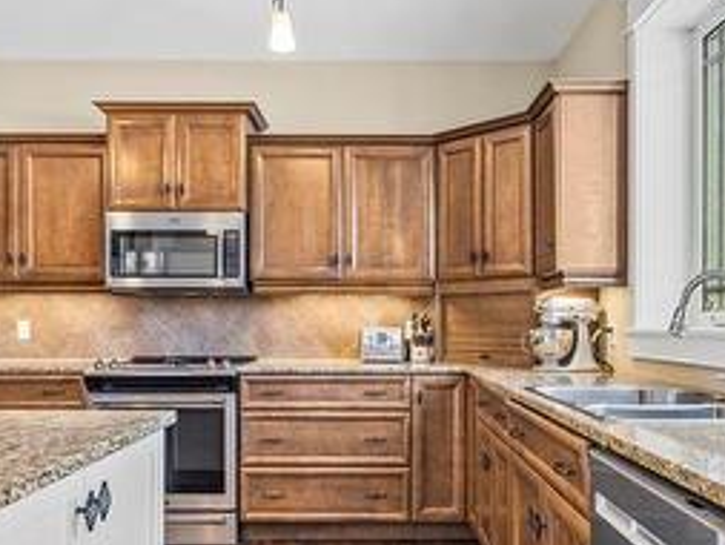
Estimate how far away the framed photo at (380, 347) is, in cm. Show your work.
Endpoints: (360, 347), (405, 347)
True size ≈ 25.8 cm
Size in pixels = 405 - 360 = 45 px
Focal length ≈ 770 px
Distance = focal length · true size / size in pixels = 770 · 25.8 / 45 = 441.5 cm
